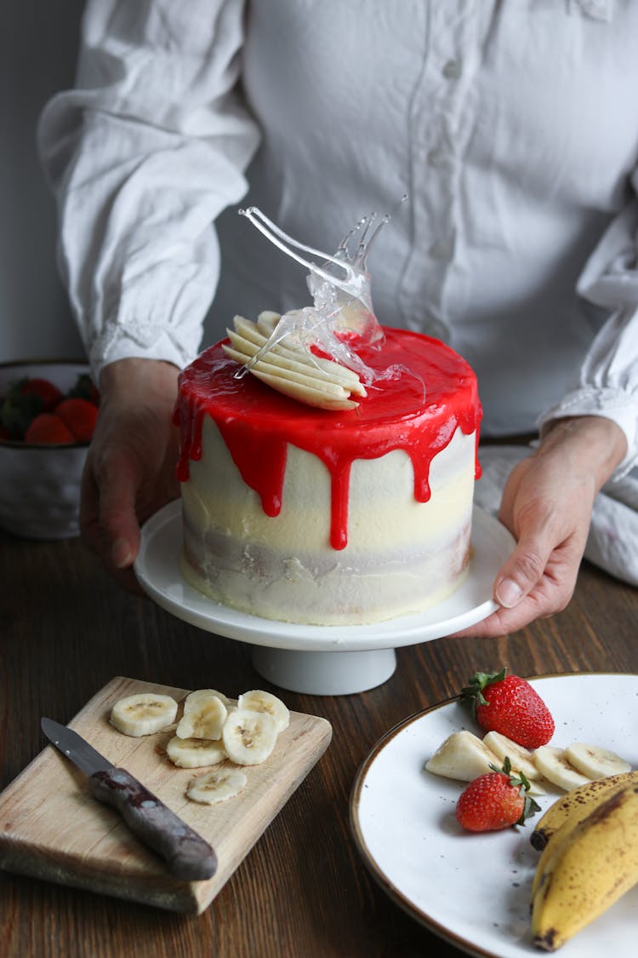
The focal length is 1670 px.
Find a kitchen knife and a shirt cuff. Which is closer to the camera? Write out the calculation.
Kitchen knife: at (137, 806), depth ≈ 85.6 cm
Shirt cuff: at (138, 347), depth ≈ 117.1 cm
Comparison: 85.6 < 117.1
Answer: kitchen knife
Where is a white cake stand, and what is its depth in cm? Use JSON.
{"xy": [321, 643], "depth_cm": 95.6}
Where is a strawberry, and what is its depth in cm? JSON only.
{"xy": [509, 708], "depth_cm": 95.1}
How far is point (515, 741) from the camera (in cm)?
95.4
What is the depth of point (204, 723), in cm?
93.1
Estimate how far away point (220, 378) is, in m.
1.007
